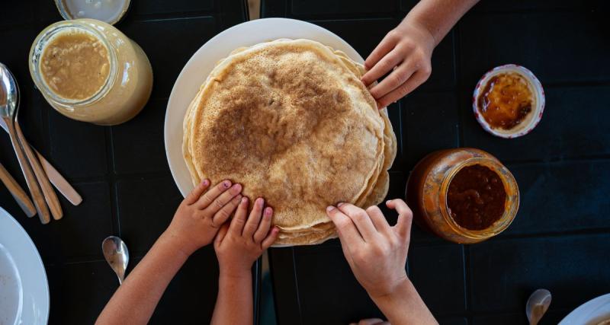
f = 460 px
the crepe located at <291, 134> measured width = 221 mm
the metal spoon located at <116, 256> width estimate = 30 mm
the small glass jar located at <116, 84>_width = 110 mm
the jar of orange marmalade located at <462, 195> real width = 109 mm
